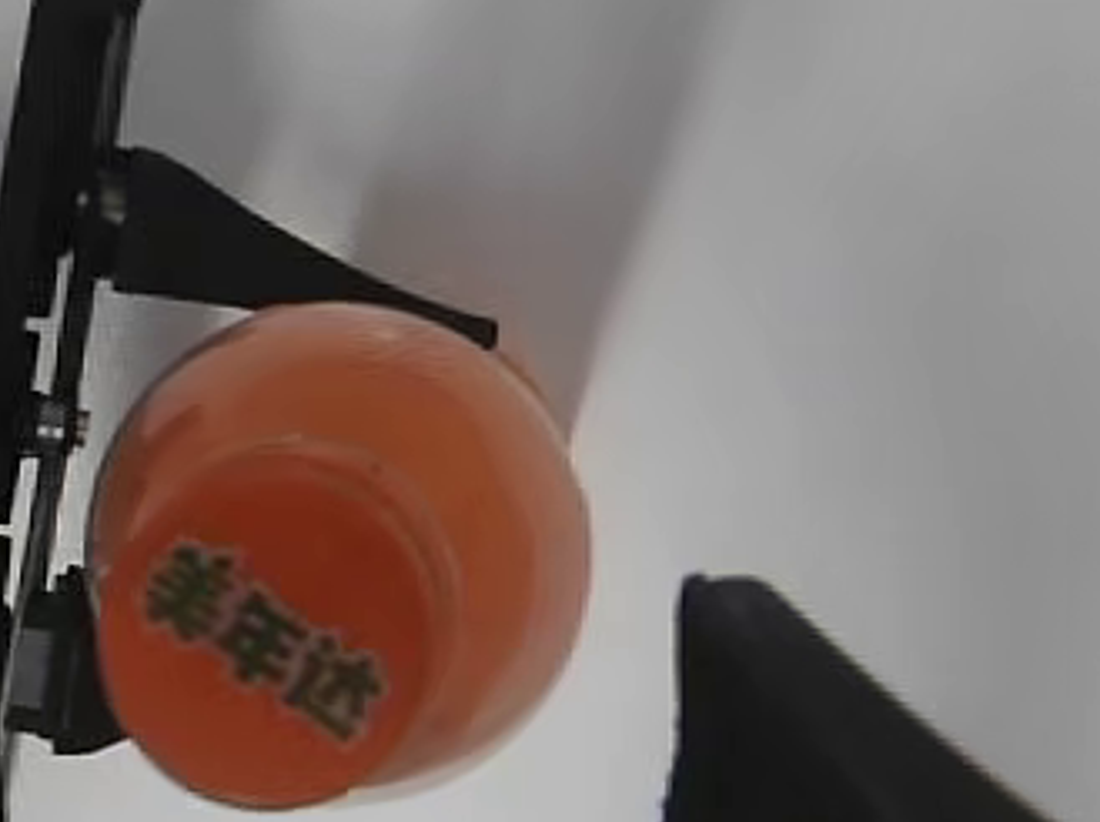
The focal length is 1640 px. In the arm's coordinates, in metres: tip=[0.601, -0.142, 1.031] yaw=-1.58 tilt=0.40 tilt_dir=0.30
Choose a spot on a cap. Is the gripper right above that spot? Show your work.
Cap: at (255, 609)
Going straight down, the gripper lands at: (360, 669)
Offset right in the image ≈ -0.009 m
Offset up in the image ≈ 0.005 m
Image right, in the arm's axes = (cos(yaw), sin(yaw)) = (cos(-1.58), sin(-1.58)) = (-0.009, -1.000)
Image up, in the arm's axes = (-sin(yaw), cos(yaw)) = (1.000, -0.009)
Move = offset right * image right + offset up * image up = -0.009 * (-0.009, -1.000) + 0.005 * (1.000, -0.009) = (0.005, 0.009) m
Target = tip + move = (0.601, -0.142) + (0.005, 0.009) = (0.606, -0.133) m
Length of the move = sqrt(0.005^2 + 0.009^2) = 0.010 m
Lined up (within 0.02 m)? 0.010 < 0.02, so yes
